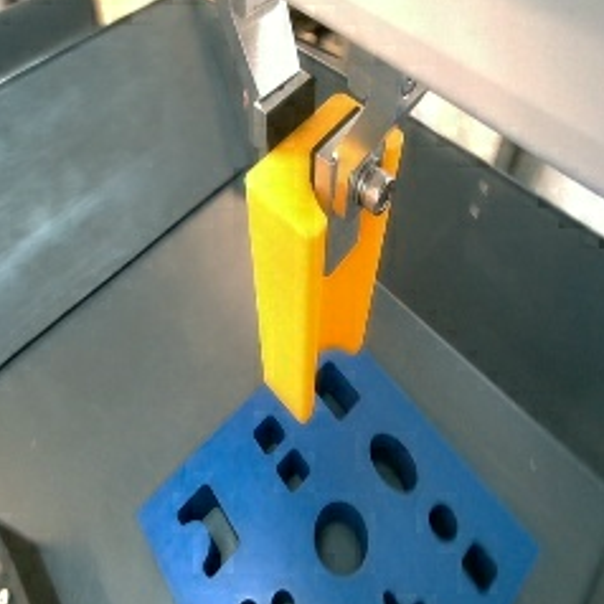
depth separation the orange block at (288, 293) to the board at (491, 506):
7 in
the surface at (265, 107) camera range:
5 in
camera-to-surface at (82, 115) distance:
21 in
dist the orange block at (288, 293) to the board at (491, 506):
11 in
